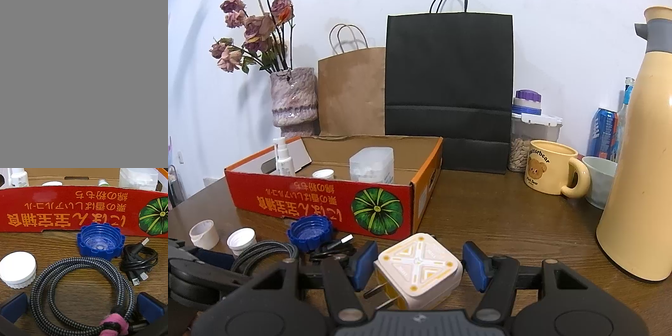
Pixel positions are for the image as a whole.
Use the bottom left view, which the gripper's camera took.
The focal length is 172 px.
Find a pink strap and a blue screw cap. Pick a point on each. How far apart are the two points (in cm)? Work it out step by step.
Pink strap: at (115, 325), depth ≈ 11.4 cm
Blue screw cap: at (101, 242), depth ≈ 19.7 cm
Offset across the image ≈ 6.4 cm
Depth offset = 19.7 − 11.4 = 8.3 cm
Distance = √(offset across the image² + depth offset²) = √(6.4² + 8.3²) = 10.5 cm
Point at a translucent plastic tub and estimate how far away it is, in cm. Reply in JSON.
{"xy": [138, 175], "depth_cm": 19.6}
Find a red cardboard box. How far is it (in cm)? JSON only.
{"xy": [61, 209], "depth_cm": 20.2}
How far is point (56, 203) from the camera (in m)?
0.195
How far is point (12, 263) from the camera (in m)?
0.170
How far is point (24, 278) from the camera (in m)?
0.157
